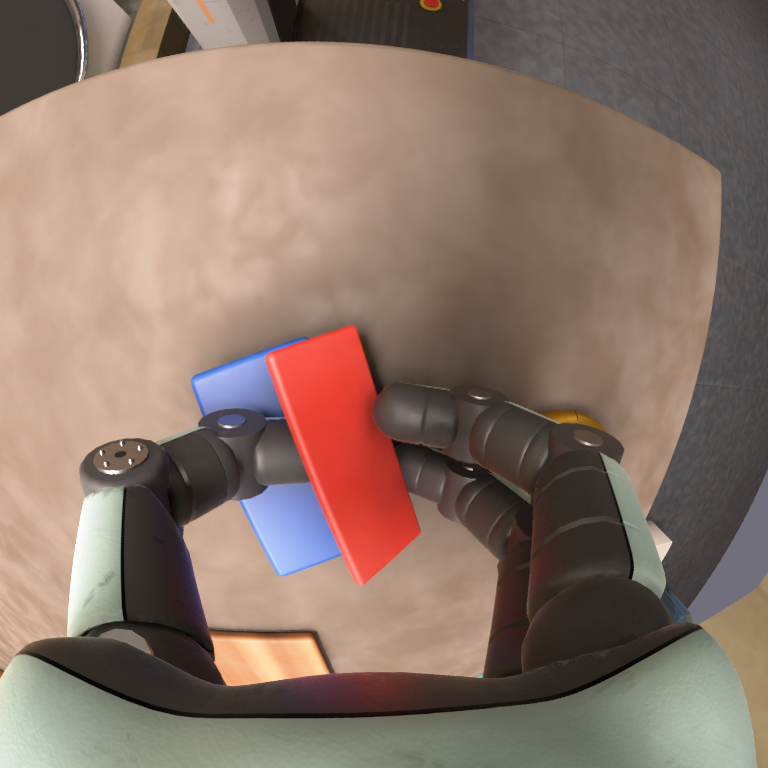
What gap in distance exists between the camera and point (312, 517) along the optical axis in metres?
0.145

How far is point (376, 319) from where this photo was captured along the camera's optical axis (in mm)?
150

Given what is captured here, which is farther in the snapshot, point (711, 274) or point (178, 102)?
point (711, 274)

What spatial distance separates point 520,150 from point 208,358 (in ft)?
0.538

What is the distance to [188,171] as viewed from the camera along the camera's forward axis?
0.401ft

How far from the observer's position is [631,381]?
172 mm

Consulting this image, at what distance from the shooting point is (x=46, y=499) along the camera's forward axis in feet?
0.540

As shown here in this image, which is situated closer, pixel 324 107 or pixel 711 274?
pixel 324 107

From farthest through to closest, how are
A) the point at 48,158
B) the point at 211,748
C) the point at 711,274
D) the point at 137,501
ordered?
the point at 711,274, the point at 48,158, the point at 137,501, the point at 211,748

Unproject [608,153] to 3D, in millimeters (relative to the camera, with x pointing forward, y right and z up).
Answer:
(132, 109, 112)

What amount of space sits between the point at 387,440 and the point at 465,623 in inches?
7.12

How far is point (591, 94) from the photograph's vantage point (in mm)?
790

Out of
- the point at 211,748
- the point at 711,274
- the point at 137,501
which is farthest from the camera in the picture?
the point at 711,274

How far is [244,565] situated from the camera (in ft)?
0.615

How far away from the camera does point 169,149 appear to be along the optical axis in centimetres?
11.7

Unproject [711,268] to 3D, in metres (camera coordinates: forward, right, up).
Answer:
(0.154, 0.199, 0.070)

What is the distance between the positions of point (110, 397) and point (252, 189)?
121 mm

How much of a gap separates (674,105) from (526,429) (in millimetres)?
1636

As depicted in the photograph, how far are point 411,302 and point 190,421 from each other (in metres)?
0.114

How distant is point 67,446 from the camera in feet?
0.508

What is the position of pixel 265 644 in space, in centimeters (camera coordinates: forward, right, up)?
(20.1, -8.1, -17.9)

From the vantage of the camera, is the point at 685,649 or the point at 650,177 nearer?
the point at 685,649

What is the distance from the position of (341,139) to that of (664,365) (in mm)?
204
